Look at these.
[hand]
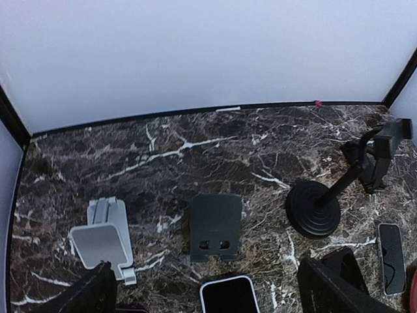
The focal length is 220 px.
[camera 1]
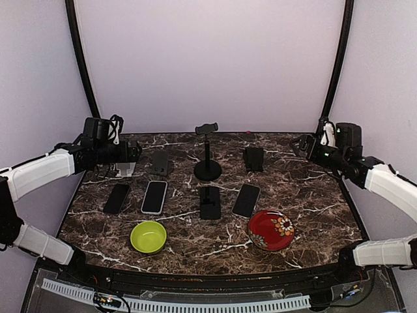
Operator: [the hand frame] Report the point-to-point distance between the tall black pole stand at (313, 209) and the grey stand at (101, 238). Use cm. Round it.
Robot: That's roughly 33 centimeters.
